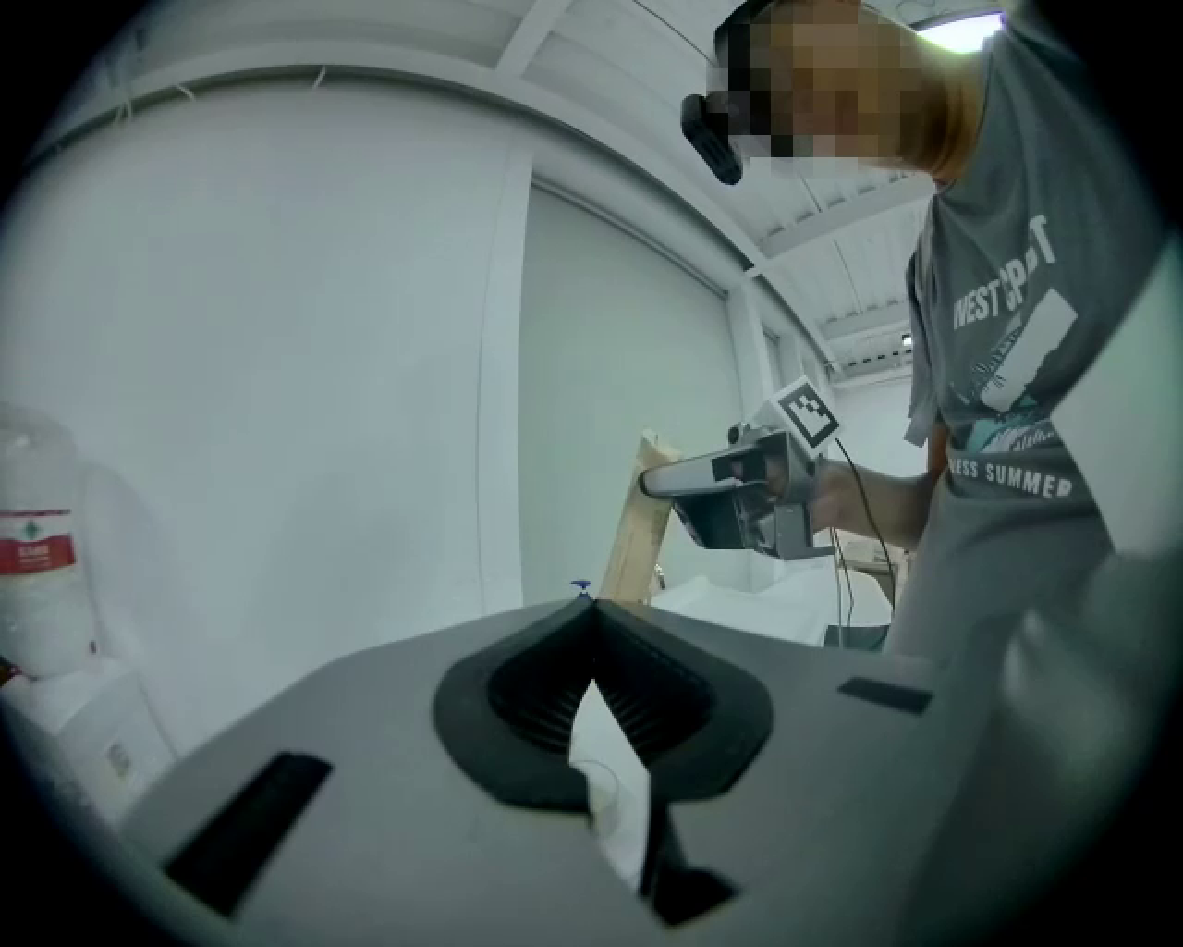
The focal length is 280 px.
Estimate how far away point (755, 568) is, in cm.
158.1
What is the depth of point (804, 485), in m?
0.190
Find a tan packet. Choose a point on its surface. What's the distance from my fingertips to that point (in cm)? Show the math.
Where the fingertips would meet: pixel (611, 599), depth ≈ 11.0 cm
Tan packet: pixel (636, 535), depth ≈ 24.1 cm
Ahead = object depth − fingertip depth = 24.1 − 11.0 = 13.1 cm
Right of the fingertips ≈ 3.1 cm
Down from the fingertips ≈ 0.3 cm
Straight-line distance = √(ahead² + right² + down²) = √(13.1² + 3.1² + 0.3²) = 13.5 cm
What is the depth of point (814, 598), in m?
1.190
